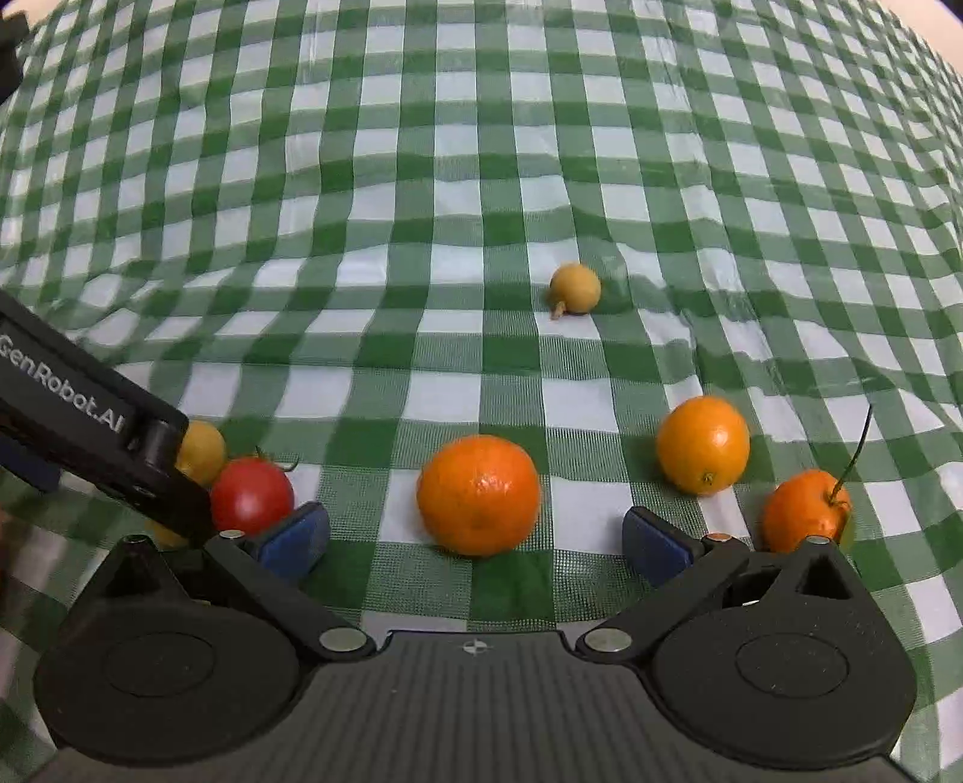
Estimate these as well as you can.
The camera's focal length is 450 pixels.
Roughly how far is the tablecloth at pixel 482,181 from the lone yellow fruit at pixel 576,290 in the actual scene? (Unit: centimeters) about 12.2 cm
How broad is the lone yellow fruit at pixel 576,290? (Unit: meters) about 0.031 m
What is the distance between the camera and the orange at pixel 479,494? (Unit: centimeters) about 12.8 cm
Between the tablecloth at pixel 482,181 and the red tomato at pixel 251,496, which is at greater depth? the tablecloth
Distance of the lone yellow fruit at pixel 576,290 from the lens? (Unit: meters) about 0.236 m
